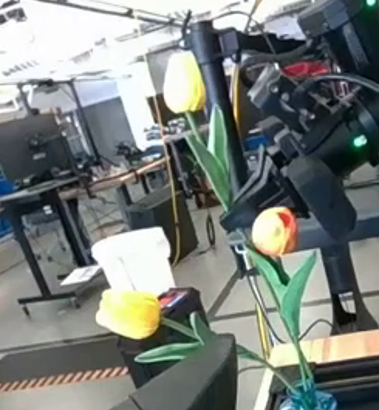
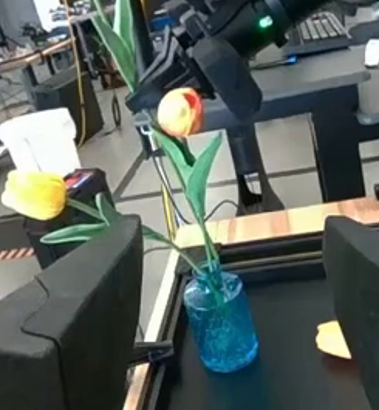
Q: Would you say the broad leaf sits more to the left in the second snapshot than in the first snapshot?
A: yes
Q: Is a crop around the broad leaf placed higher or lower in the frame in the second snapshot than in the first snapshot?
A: higher
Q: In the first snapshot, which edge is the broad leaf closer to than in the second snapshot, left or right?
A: right
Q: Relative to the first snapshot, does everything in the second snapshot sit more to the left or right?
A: left
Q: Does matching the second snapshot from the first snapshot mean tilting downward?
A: yes
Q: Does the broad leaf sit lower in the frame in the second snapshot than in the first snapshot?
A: no
